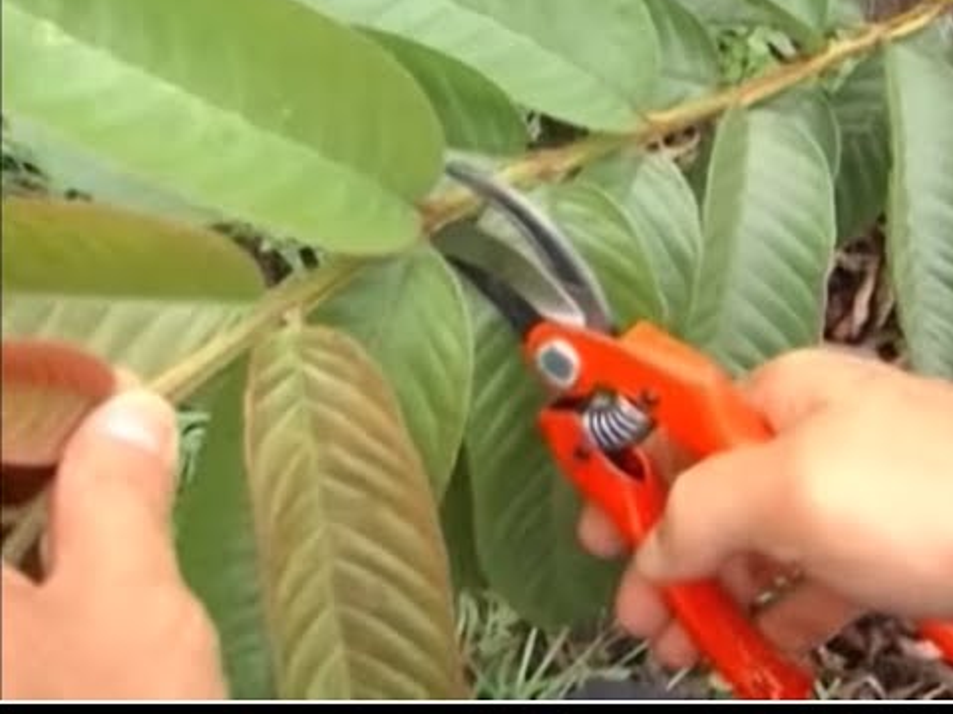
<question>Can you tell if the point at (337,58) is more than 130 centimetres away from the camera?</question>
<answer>No</answer>
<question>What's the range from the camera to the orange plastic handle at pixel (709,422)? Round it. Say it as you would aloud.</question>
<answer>One hundred two centimetres</answer>
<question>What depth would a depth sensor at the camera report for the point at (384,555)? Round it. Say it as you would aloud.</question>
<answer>Ninety-nine centimetres</answer>
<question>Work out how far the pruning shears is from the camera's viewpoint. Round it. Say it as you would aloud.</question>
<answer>One hundred four centimetres</answer>
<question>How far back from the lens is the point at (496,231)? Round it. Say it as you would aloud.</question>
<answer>One hundred six centimetres</answer>
